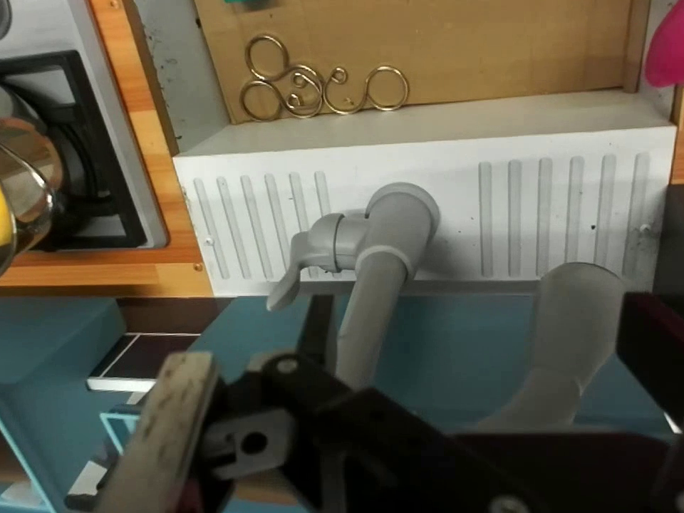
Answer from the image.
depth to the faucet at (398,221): 32 cm
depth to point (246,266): 42 cm
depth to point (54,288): 47 cm
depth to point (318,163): 36 cm
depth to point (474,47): 40 cm
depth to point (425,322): 30 cm
